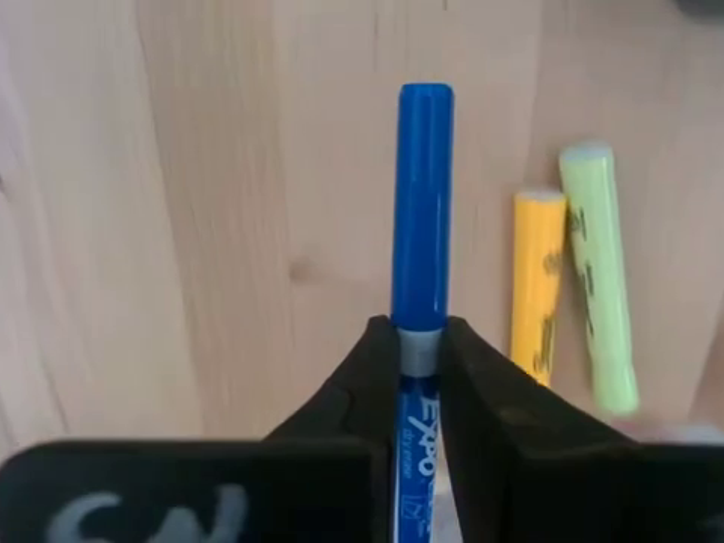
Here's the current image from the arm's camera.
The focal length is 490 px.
1. I'd like to know the width of the green highlighter. Answer in mm. Answer in JSON.
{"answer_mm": 17}
2. Work out which of the blue marker at (424, 145) and the yellow marker at (539, 204) is closer to the camera. Answer in JSON.
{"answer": "blue marker"}
3. Where along the depth axis is the green highlighter, counting from the camera? Answer in mm. Answer in JSON.
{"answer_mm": 178}
